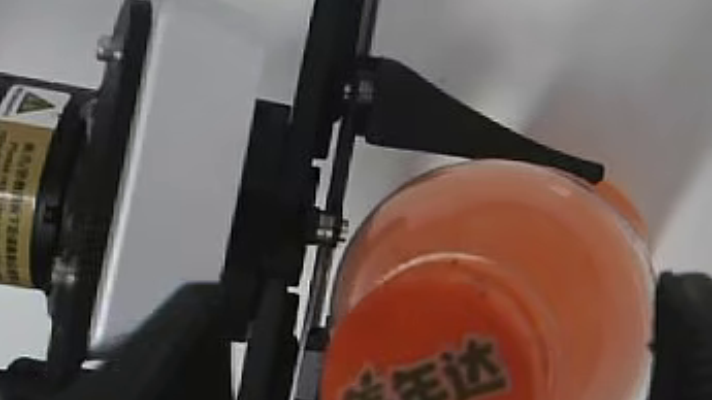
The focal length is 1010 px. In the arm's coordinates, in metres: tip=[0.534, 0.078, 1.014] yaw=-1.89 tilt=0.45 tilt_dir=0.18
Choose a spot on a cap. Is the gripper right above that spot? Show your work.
Cap: pixel (432, 380)
Spot straight below the gripper: (460, 338)
Offset right in the picture ≈ -0.003 m
Offset up in the picture ≈ -0.005 m
Picture right, in the arm's axes = (cos(yaw), sin(yaw)) = (cos(-1.89), sin(-1.89)) = (-0.314, -0.949)
Picture up, in the arm's axes = (-sin(yaw), cos(yaw)) = (0.949, -0.314)
Move = offset right · picture right + offset up · picture up = -0.003 · (-0.314, -0.949) + (-0.005) · (0.949, -0.314) = (-0.004, 0.004) m
Target = tip + move = (0.534, 0.078) + (-0.004, 0.004) = (0.530, 0.082) m
Length of the move = √((-0.004)² + 0.004²) = 0.006 m
Lined up (within 0.02 m)? 0.006 < 0.02, so yes
